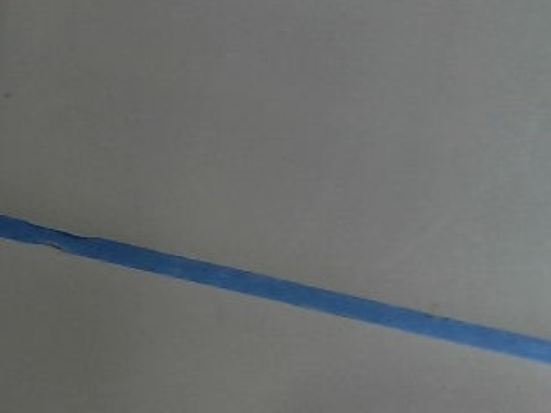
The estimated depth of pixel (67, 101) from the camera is 345 millimetres.
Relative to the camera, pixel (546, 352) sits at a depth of 376 millimetres.
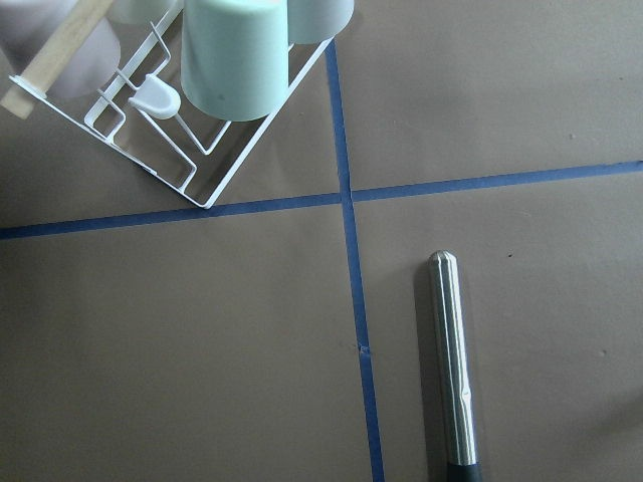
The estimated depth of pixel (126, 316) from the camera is 400 millimetres.
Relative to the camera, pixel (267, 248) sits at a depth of 405 millimetres.
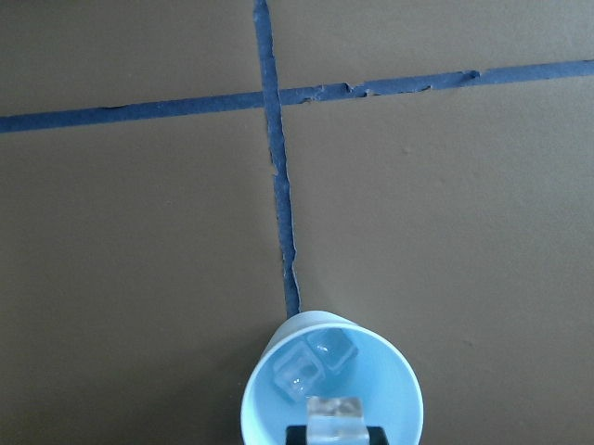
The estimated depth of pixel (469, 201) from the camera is 268 millimetres.
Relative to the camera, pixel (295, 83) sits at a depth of 264 millimetres.
